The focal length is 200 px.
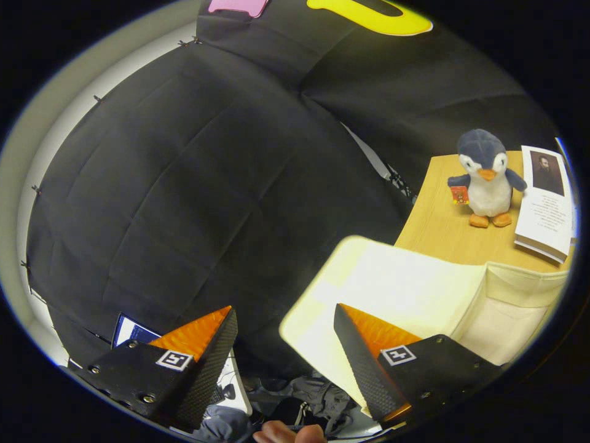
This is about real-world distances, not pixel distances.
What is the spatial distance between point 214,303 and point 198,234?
33.8 cm

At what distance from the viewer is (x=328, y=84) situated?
0.65m

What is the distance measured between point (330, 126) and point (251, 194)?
1.739 ft

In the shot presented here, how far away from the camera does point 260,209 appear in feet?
2.56

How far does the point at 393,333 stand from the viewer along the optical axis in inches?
3.37

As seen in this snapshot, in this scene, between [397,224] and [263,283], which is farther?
[397,224]

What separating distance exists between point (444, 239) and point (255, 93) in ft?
3.00

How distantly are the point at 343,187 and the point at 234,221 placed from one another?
20.29 inches

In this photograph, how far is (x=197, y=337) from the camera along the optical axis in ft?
0.27

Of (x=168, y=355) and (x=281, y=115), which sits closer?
(x=168, y=355)

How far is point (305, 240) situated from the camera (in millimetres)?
864

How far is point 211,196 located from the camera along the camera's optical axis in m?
0.70

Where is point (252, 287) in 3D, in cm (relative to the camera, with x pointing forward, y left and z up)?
(78.6, 17.6, -31.2)

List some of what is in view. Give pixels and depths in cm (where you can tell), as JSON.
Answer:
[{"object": "cream storage box", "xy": [401, 289]}, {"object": "desk", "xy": [437, 227], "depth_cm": 44.8}]

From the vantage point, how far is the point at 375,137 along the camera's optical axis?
0.81 meters

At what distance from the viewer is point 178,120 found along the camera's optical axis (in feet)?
1.95

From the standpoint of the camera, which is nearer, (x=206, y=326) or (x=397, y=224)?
(x=206, y=326)

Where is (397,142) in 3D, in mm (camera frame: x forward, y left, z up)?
(734, -448, 395)
